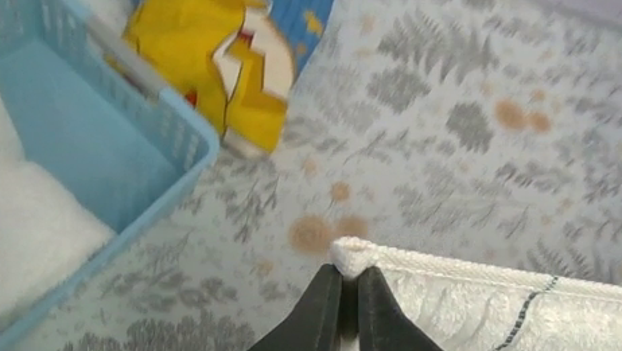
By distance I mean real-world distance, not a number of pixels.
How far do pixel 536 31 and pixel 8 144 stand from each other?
1.981 ft

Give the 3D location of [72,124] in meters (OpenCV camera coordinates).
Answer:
(-0.197, -0.042, 0.501)

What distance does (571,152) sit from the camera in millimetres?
657

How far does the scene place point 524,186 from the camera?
0.62 metres

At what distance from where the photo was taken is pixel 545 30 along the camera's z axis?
72.7 cm

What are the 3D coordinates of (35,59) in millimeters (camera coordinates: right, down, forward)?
(-232, -98, 515)

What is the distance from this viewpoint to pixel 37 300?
1.216 feet

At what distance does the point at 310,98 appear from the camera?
58.4 centimetres

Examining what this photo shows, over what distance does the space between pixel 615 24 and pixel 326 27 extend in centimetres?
44.4

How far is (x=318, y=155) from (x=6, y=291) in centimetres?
29.3

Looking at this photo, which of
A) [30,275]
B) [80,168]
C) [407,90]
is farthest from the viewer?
[407,90]

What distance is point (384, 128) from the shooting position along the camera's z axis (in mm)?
596

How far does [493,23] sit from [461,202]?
25.4 cm

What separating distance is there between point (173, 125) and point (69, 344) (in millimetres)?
182

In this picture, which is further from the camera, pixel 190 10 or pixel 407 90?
pixel 407 90

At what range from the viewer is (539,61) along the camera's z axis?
70.2 centimetres

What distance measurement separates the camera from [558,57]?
71.4cm

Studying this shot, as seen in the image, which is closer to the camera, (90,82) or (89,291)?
(89,291)

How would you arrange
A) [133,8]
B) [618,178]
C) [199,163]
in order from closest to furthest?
[199,163] < [133,8] < [618,178]

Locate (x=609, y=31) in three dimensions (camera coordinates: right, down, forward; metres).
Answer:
(0.407, -0.196, 0.762)

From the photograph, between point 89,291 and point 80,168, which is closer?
point 89,291

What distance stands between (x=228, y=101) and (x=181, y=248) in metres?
0.13

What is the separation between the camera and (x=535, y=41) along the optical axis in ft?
2.34
